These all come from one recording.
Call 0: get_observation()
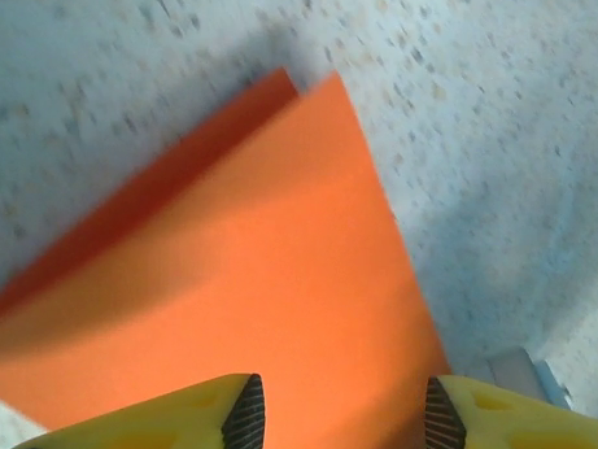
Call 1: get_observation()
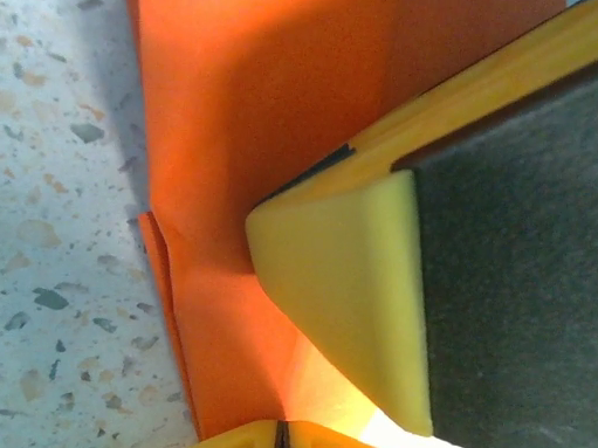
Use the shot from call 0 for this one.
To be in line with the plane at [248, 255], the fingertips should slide 26 millimeters left.
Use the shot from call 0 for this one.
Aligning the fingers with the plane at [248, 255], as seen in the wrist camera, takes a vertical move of 2 millimeters up.
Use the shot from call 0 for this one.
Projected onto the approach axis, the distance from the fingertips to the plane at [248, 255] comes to 47 millimeters.
